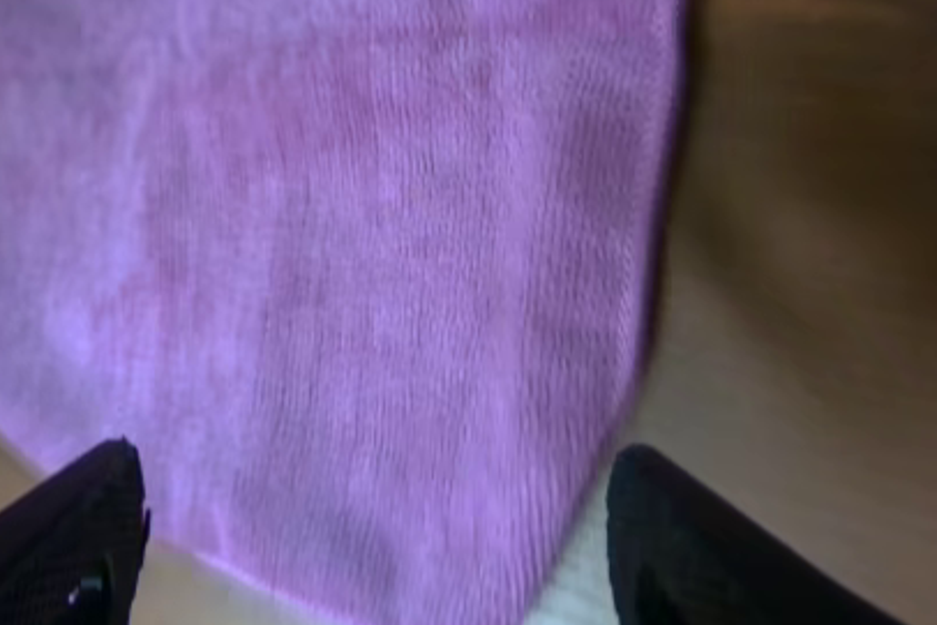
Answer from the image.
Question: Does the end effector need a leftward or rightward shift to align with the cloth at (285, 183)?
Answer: left

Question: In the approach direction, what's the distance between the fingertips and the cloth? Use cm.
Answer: 12 centimetres

